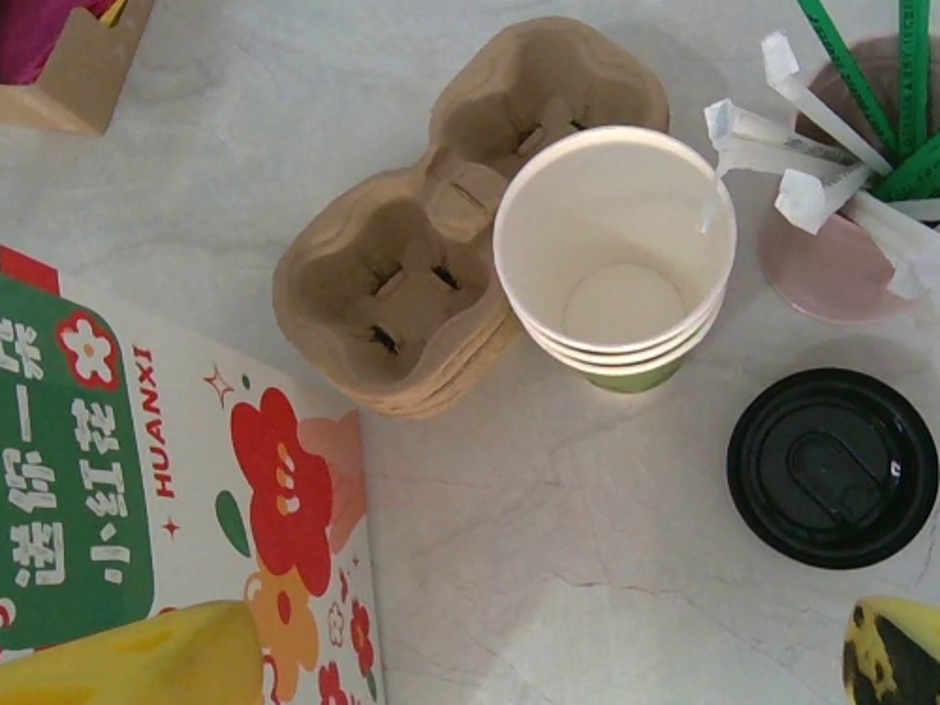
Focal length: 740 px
Teleop check — nudging the hand 49 cm forward, would it still be short of the loose black lid @ (831, 465)? Write 1 for yes and 0 for no.
0
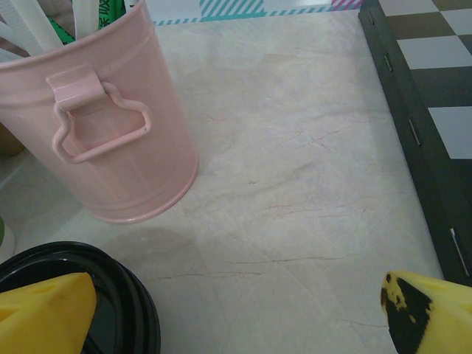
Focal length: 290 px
Teleop check — nudging the hand 3 cm forward, would it still be short of the pink bucket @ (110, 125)? Write 1 for yes and 0 for no.
1
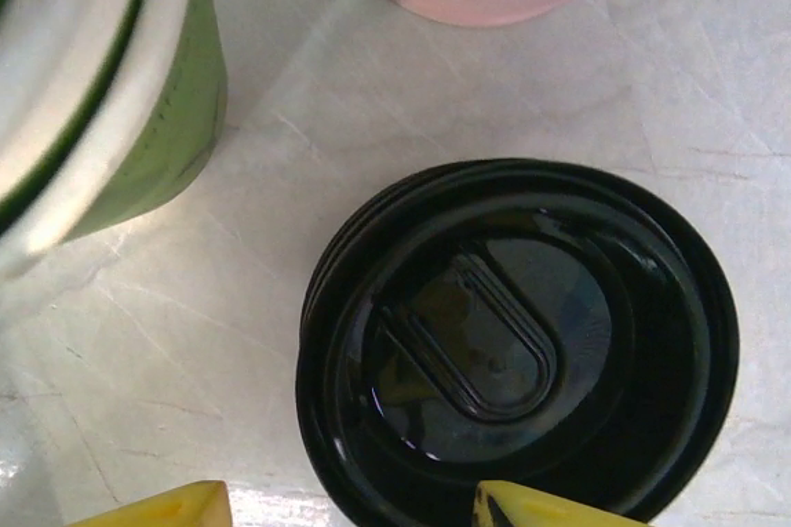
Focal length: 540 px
Teleop check — nudging the hand 2 cm forward, would it still be short of the stacked black lids @ (516, 360)? Write 1 for yes and 0 for no.
1
